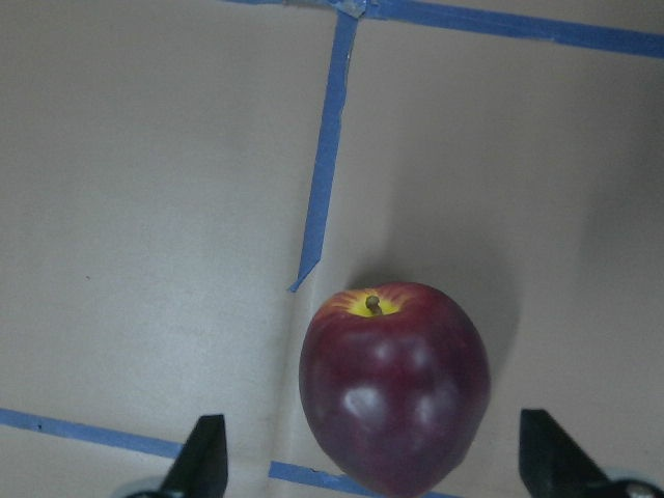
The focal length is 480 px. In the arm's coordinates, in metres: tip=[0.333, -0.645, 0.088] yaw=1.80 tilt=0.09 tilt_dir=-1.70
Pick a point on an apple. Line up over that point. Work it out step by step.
Apple: pixel (393, 384)
Where the gripper would land: (371, 392)
Error right in the picture ≈ 0.009 m
Error up in the picture ≈ 0.003 m
Picture right, in the arm's axes = (cos(yaw), sin(yaw)) = (cos(1.80), sin(1.80)) = (-0.227, 0.974)
Picture up, in the arm's axes = (-sin(yaw), cos(yaw)) = (-0.974, -0.227)
Move = error right × picture right + error up × picture up = 0.009 × (-0.227, 0.974) + 0.003 × (-0.974, -0.227) = (-0.005, 0.008) m
New position = tip + move = (0.333, -0.645) + (-0.005, 0.008) = (0.328, -0.637) m
Length of the move = √((-0.005)² + 0.008²) = 0.009 m
Lined up already (within 0.02 m)? 0.009 < 0.02, so yes
